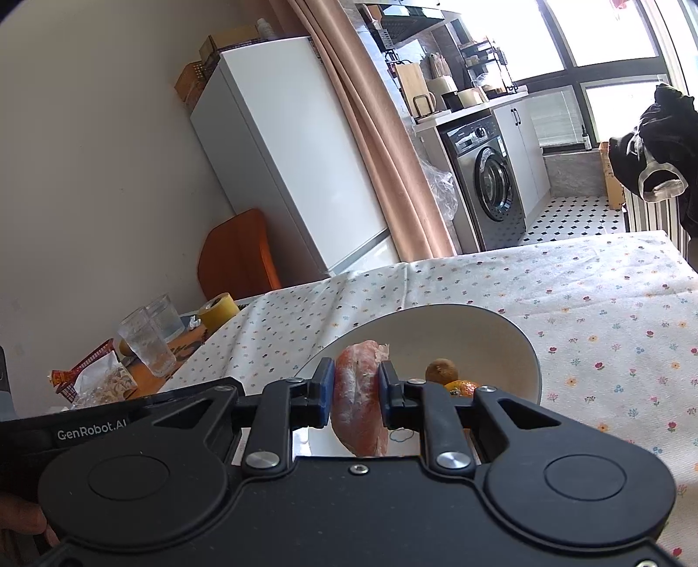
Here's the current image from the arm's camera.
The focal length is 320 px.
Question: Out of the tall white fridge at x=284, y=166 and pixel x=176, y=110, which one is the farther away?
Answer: My answer is pixel x=176, y=110.

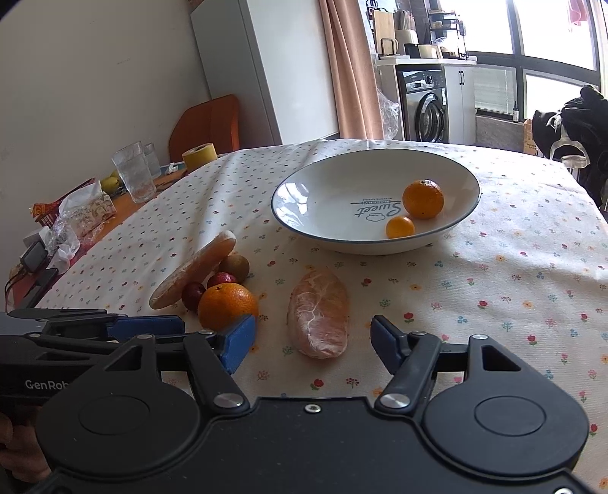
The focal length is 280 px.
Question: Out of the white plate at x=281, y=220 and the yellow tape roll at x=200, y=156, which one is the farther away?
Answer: My answer is the yellow tape roll.

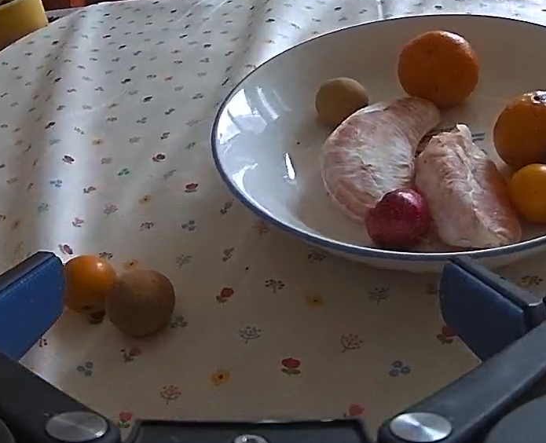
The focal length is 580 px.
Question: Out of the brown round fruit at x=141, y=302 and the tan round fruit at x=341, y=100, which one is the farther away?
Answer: My answer is the tan round fruit.

